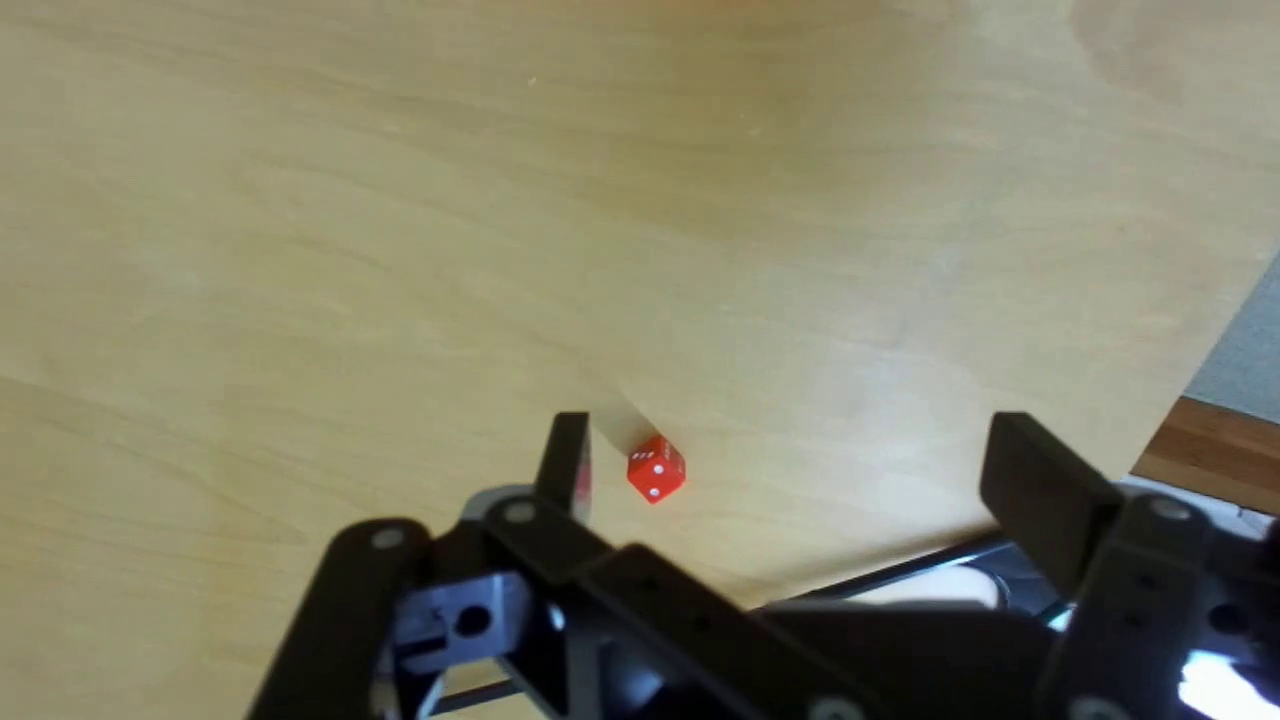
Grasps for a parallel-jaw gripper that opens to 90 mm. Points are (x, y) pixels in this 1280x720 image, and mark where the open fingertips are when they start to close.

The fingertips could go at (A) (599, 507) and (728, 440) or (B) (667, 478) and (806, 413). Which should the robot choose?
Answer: A

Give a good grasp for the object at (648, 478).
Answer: [[616, 495], [699, 438]]

